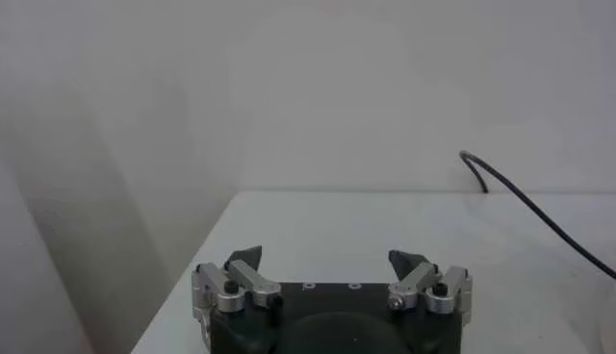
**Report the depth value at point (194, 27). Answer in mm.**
I'd say 481 mm.

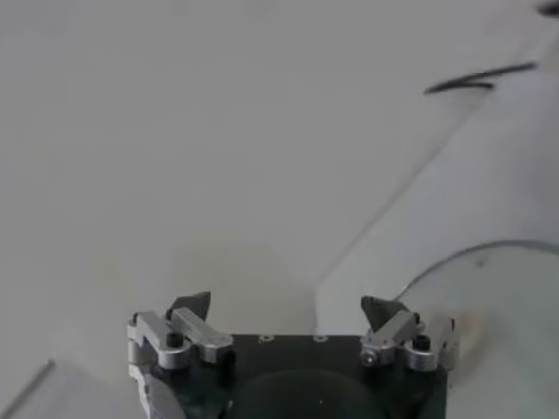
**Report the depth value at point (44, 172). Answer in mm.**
I'd say 620 mm.

